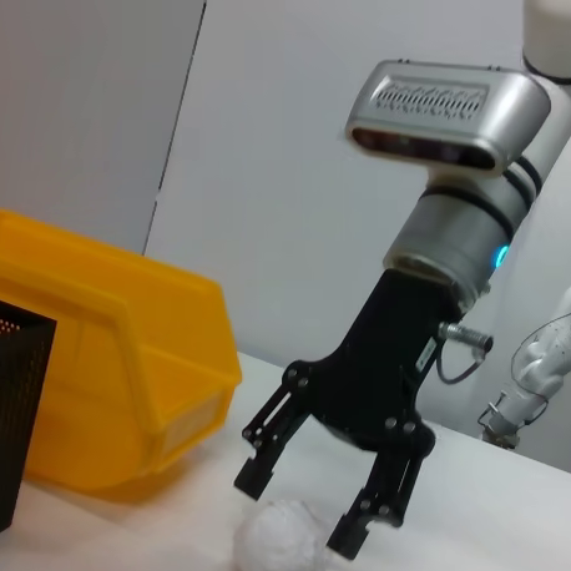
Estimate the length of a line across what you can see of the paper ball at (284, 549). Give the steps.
Physical size ≈ 4.7 cm
Edge pixels: (233, 549), (324, 549)
Size in the image = 324 − 233 = 91 px
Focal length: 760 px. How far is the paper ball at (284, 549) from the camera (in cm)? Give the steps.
Depth = focal length × physical size / size in the image = 760 × 4.7 / 91 = 39.3 cm
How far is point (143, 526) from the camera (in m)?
0.429
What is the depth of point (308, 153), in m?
0.835
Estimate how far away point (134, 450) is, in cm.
42.1
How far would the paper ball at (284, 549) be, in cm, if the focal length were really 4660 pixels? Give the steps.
Depth = focal length × physical size / size in the image = 4660 × 4.7 / 91 = 240.7 cm
